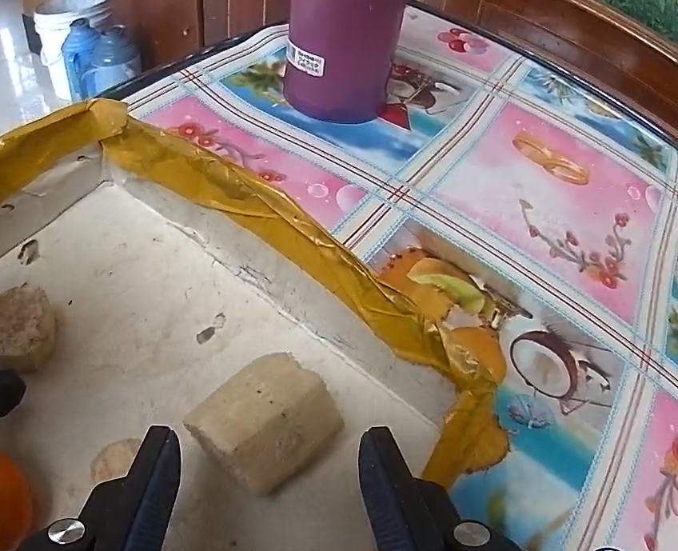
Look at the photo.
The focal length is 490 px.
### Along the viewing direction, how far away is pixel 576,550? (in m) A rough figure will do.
0.14

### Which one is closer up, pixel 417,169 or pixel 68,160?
pixel 68,160

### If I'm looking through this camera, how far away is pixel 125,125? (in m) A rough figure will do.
0.17

